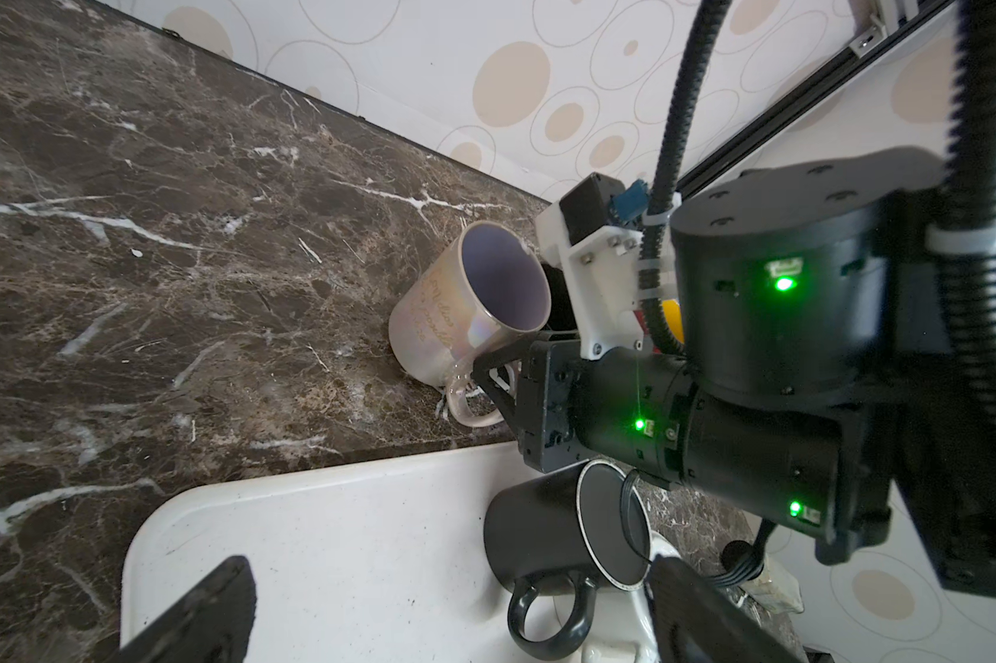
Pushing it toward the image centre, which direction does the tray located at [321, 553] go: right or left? right
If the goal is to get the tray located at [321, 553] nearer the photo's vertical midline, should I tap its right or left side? left
